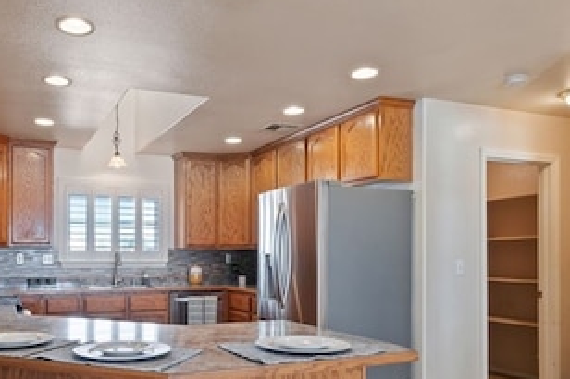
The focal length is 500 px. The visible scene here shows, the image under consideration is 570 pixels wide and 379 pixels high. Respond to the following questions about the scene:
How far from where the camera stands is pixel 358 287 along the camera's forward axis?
3705mm

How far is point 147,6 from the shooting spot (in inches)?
89.0

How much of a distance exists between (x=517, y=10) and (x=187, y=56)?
157cm

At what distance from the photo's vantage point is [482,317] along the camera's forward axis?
13.3ft

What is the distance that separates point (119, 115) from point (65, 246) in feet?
4.89

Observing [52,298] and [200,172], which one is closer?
[52,298]

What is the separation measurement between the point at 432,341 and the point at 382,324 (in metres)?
0.40

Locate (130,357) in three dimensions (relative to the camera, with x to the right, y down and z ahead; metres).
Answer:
(-0.51, 0.55, 1.53)

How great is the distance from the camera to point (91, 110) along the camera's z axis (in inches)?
147

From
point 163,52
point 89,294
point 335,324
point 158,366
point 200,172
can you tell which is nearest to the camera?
point 158,366

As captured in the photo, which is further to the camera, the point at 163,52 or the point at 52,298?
the point at 52,298

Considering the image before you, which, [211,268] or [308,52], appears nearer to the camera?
[308,52]

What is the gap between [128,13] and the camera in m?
2.31

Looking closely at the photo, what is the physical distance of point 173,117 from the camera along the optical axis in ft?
14.2

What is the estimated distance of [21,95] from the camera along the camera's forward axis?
3.29 meters

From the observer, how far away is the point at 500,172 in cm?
571

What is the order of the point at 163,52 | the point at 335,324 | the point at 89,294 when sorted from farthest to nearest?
the point at 89,294 > the point at 335,324 > the point at 163,52

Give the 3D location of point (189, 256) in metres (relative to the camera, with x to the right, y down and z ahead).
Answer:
(-1.13, 0.78, 5.72)

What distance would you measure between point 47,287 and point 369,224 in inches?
126

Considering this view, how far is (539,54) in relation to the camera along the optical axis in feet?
10.7

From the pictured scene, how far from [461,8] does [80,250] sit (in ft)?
13.5

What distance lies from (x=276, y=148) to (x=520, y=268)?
8.84 ft

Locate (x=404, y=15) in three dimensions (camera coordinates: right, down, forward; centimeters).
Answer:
(51, -77, 261)
